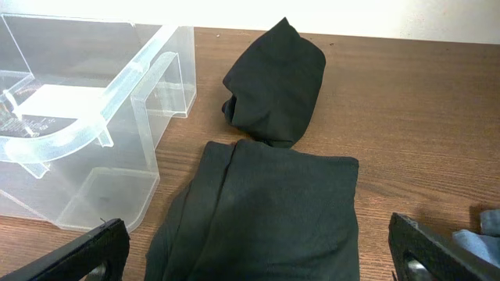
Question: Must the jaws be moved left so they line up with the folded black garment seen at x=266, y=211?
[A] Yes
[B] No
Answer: B

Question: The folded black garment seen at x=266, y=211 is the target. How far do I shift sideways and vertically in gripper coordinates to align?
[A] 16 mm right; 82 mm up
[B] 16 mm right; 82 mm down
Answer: B

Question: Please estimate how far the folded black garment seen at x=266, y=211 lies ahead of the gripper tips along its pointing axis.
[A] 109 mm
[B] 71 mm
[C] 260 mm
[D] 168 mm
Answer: A

